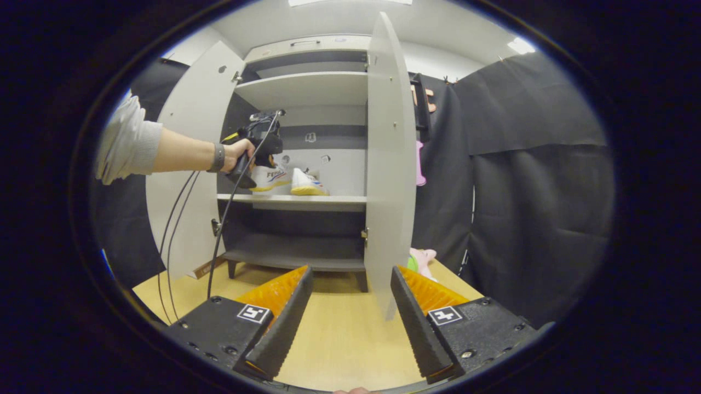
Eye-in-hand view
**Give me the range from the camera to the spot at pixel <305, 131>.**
That's 26.5 inches.

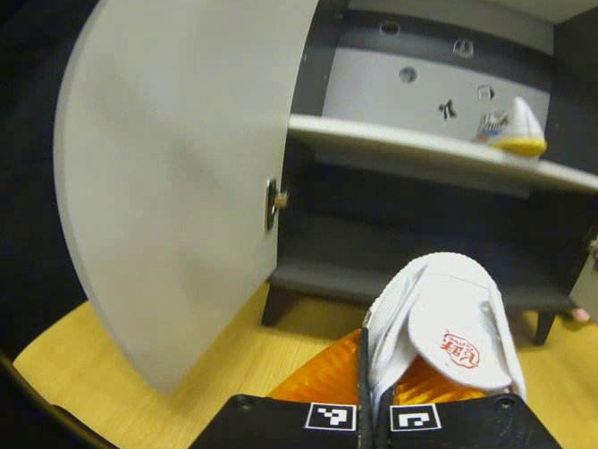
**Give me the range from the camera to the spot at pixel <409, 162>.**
That's 18.7 inches.

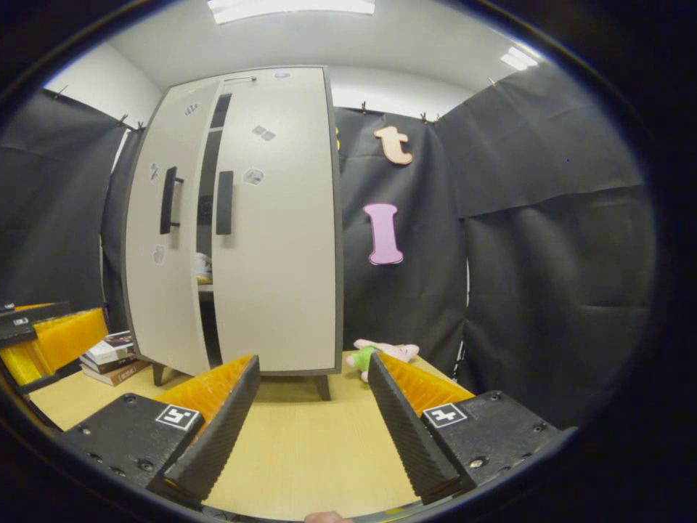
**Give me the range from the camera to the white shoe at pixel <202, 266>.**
That's 16.9 inches.

